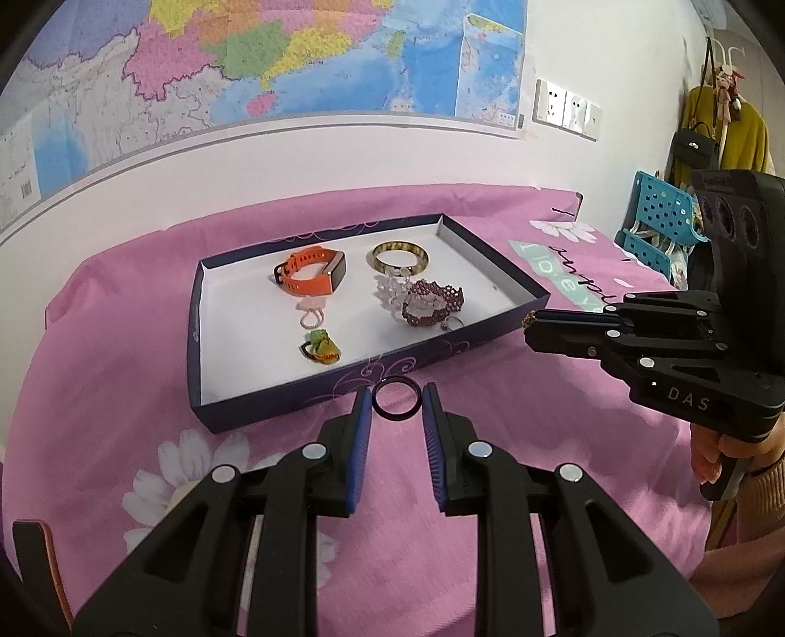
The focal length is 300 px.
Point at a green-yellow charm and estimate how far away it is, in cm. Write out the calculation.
Location: (322, 348)
Edges: (307, 357), (332, 340)
Size in the image = √((332 − 307)² + (357 − 340)²) = 30 px
Real size ≈ 2.3 cm
Depth = focal length × real size ÷ size in the image = 300 × 2.3 ÷ 30 = 23.0 cm
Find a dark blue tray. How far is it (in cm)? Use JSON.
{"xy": [275, 407], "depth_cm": 17.3}
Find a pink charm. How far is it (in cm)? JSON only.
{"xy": [312, 316], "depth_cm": 25.2}
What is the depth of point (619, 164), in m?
0.60
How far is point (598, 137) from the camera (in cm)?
50.6
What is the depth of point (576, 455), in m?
0.17
